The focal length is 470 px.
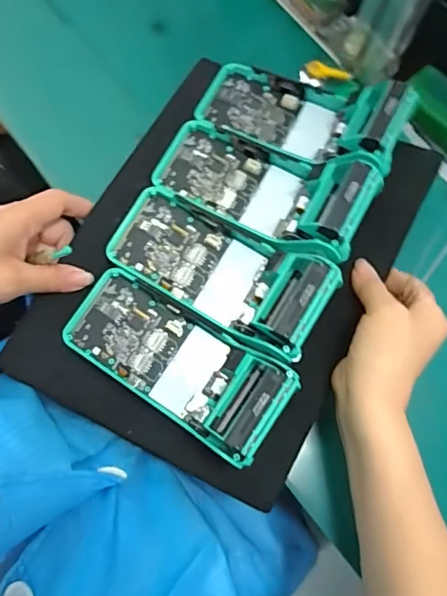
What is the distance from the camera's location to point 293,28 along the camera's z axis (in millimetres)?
516

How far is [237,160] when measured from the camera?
0.424 meters

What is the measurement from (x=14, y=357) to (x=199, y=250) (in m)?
0.170

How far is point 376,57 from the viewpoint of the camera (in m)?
0.470

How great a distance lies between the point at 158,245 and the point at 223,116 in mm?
142

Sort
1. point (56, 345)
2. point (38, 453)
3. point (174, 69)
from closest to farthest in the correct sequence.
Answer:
point (38, 453), point (56, 345), point (174, 69)

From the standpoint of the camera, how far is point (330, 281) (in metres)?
0.341

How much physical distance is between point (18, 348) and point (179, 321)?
0.419 ft

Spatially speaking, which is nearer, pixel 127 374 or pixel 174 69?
pixel 127 374

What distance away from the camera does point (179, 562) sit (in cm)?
27.2

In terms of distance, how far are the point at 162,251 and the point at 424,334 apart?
8.30 inches

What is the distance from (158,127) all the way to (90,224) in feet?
0.369

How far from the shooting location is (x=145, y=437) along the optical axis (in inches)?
14.71

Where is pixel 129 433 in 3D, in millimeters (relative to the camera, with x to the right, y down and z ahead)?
(-77, 111, 372)

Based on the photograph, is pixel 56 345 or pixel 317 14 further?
pixel 317 14

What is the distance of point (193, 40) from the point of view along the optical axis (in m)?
0.507

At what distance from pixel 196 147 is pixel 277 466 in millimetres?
280

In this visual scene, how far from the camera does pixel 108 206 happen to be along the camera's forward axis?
405 millimetres

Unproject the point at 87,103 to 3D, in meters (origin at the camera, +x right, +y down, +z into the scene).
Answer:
(-0.141, -0.196, 0.500)

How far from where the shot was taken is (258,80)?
17.98 inches

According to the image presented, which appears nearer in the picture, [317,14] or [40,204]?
[40,204]

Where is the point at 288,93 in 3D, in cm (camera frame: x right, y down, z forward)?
(5.7, -18.2, 45.0)

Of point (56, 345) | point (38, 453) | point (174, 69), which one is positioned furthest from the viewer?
point (174, 69)
